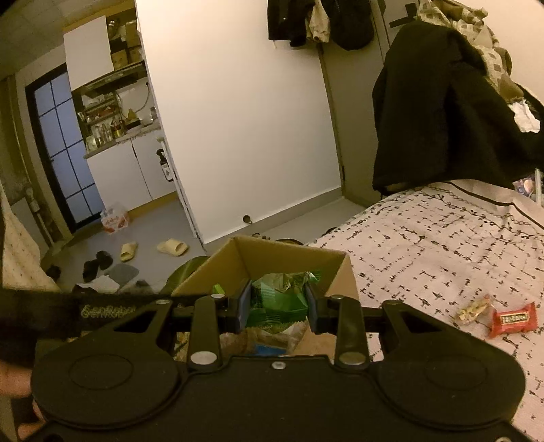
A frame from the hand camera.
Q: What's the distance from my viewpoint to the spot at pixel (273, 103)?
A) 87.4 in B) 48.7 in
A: B
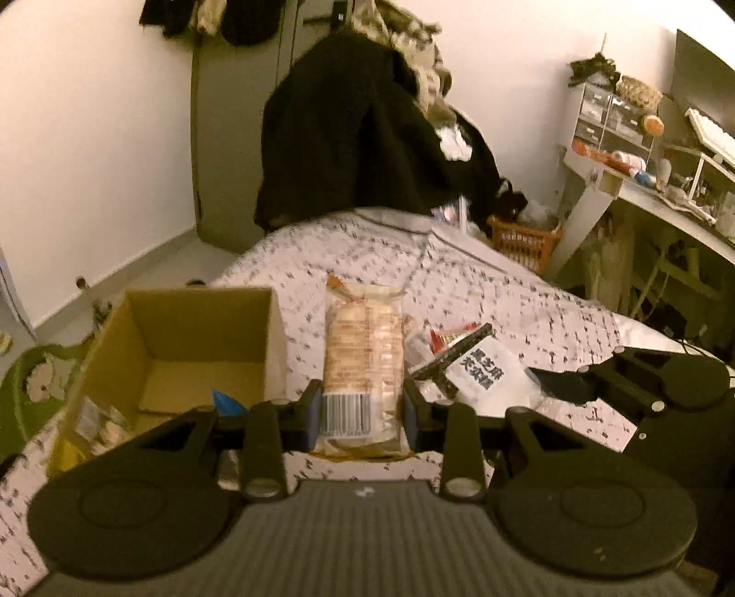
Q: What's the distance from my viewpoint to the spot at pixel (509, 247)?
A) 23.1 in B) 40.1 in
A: A
